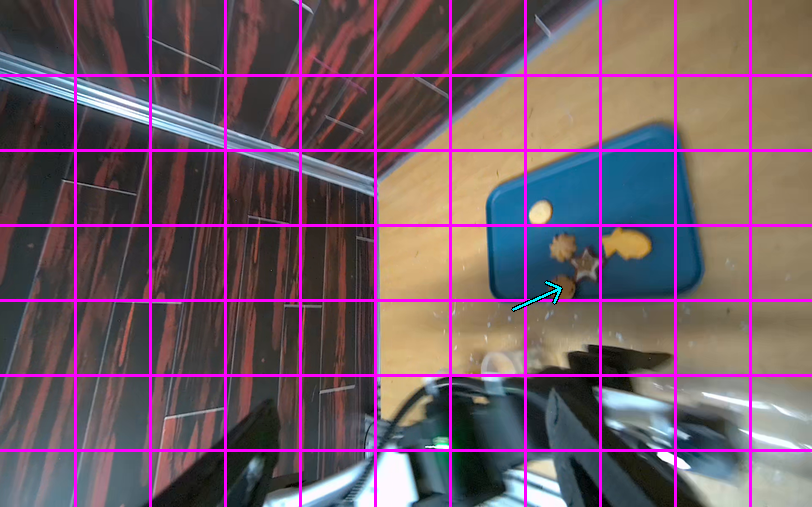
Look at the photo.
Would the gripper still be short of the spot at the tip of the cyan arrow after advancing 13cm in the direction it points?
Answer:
Yes
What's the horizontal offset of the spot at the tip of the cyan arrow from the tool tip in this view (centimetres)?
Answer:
The left/right gap between the gripper fingers and the spot at the tip of the cyan arrow measures 23.7cm to the right.
